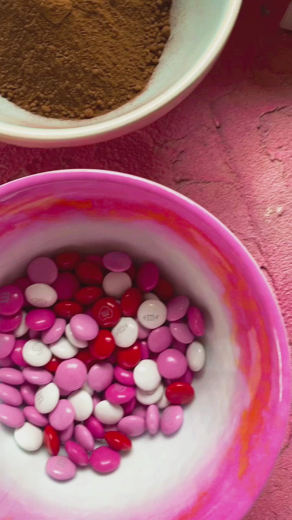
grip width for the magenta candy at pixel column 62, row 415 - 14 millimeters
